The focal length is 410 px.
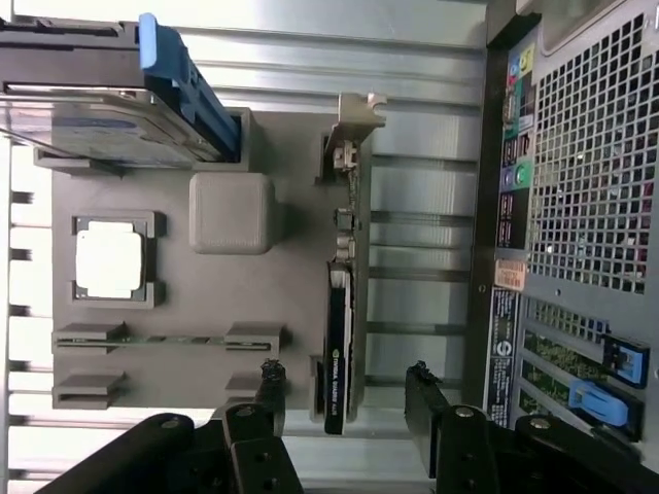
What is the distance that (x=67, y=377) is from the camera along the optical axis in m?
0.281

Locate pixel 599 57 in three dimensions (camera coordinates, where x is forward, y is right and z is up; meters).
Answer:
(0.181, 0.123, 0.088)

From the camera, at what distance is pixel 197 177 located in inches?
5.59

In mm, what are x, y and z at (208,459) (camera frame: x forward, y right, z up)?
(90, -27, -46)

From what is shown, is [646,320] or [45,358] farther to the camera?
[45,358]

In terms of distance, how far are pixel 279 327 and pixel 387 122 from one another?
16.3cm

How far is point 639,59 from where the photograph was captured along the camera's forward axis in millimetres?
159

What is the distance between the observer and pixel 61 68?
128mm

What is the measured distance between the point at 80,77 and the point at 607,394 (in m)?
0.224

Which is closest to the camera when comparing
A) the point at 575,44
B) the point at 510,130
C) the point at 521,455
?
the point at 521,455

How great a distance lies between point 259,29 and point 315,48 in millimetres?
41

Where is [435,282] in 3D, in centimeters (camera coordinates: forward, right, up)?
(29.3, 7.7, -2.2)

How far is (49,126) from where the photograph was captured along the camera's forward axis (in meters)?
0.167

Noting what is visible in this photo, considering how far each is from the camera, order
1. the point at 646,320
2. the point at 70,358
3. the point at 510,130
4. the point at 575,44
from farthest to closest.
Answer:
the point at 70,358 > the point at 510,130 > the point at 575,44 > the point at 646,320

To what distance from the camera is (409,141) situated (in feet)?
0.945

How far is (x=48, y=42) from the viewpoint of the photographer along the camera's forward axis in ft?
0.419

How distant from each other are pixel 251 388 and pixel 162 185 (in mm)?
150

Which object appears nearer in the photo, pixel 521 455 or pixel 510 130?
pixel 521 455

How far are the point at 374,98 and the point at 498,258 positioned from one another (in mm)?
159

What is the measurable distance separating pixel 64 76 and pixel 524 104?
0.237 m

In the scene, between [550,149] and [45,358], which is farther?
[45,358]

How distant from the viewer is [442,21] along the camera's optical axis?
28.4 cm

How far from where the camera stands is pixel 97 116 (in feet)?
0.501
